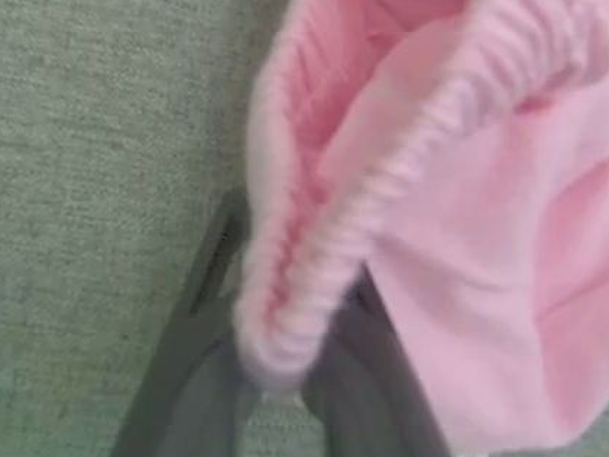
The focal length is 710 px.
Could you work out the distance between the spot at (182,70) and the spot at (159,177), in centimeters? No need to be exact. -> 2 cm
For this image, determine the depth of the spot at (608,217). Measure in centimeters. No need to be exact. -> 14 cm
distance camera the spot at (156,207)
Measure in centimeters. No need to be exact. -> 12 cm
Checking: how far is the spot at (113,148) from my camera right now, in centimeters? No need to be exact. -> 12 cm
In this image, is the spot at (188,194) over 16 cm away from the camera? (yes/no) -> no
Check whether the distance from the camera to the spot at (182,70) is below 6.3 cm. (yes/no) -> no
